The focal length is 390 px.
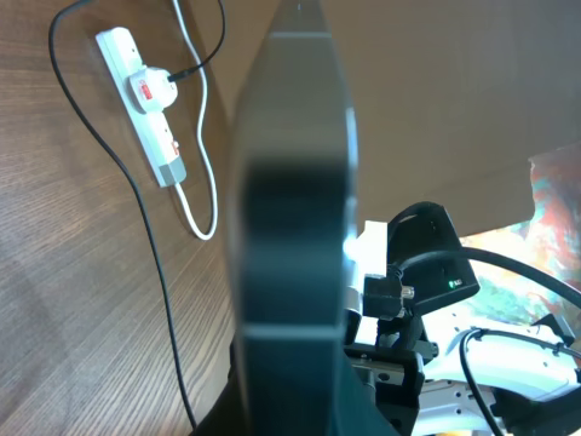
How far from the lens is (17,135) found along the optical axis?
326mm

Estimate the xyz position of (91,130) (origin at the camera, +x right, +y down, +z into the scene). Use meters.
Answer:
(-0.210, -0.093, 0.415)

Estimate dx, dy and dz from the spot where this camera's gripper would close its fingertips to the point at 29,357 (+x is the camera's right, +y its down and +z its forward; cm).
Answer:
(-19.2, 6.9, 19.3)

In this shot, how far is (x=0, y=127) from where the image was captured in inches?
12.29

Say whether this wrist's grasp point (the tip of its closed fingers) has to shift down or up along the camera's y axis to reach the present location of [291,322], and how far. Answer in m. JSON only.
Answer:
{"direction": "up", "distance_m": 0.020}

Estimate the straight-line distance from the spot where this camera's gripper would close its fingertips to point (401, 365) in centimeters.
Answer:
13.5

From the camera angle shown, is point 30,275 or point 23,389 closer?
point 23,389

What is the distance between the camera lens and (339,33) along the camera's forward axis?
821mm

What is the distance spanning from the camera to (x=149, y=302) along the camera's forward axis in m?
0.449

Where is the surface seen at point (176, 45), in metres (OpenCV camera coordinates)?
(-0.208, -0.314, 0.715)

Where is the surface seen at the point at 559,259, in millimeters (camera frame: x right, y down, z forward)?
(1604, 248, 2298)

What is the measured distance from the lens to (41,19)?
1.271 ft

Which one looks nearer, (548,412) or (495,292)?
(548,412)

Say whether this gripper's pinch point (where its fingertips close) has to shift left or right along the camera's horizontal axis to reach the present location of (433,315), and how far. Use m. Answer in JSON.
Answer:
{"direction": "right", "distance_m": 0.124}

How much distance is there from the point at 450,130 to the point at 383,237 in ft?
2.305

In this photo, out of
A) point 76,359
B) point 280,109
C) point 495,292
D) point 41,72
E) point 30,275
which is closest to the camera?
point 280,109

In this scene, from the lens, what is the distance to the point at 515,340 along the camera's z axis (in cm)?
36.1

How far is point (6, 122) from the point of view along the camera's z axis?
318mm

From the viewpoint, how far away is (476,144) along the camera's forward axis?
0.869m

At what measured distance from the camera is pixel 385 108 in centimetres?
86.3

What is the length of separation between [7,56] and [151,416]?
364 mm

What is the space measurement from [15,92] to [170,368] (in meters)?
0.321

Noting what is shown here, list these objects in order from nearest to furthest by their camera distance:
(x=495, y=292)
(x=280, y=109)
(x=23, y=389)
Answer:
(x=280, y=109), (x=23, y=389), (x=495, y=292)

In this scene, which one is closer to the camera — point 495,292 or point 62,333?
point 62,333

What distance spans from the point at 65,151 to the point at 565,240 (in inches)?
103.97

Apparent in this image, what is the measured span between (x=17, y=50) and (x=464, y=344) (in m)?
0.472

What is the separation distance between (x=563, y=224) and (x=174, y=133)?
2.410 m
